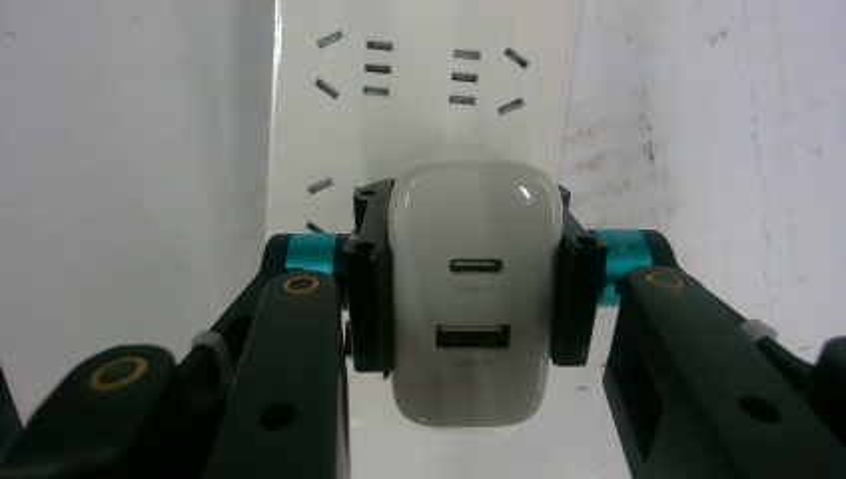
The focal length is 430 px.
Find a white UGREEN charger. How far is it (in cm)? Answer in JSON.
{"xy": [473, 210], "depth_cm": 8.6}
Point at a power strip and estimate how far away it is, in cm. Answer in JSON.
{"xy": [410, 74], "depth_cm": 12.5}
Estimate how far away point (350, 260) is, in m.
0.08
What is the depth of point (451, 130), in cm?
12.7
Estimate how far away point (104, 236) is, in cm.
16.4
